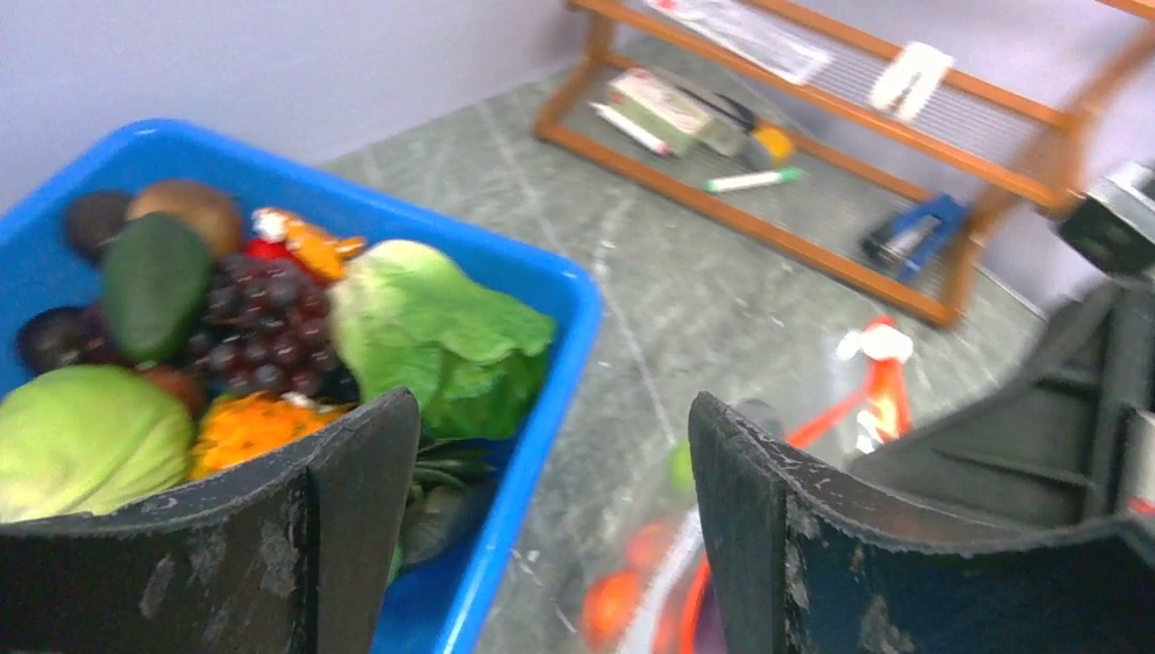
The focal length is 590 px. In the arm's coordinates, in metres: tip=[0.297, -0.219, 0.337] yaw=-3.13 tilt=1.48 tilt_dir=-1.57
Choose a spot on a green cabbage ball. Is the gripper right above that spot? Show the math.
Green cabbage ball: at (98, 432)
Where the gripper would land: (508, 606)
Offset right in the picture ≈ -0.230 m
Offset up in the picture ≈ 0.058 m
Picture right, in the arm's axes = (cos(yaw), sin(yaw)) = (cos(-3.13), sin(-3.13)) = (-1.000, -0.012)
Picture up, in the arm's axes = (-sin(yaw), cos(yaw)) = (0.012, -1.000)
Move = offset right × picture right + offset up × picture up = -0.230 × (-1.000, -0.012) + 0.058 × (0.012, -1.000) = (0.231, -0.055) m
Target = tip + move = (0.297, -0.219) + (0.231, -0.055) = (0.528, -0.274) m
Distance to move = √(0.231² + (-0.055)²) = 0.237 m
Lined up (within 0.02 m)? 0.237 ≥ 0.02, so no
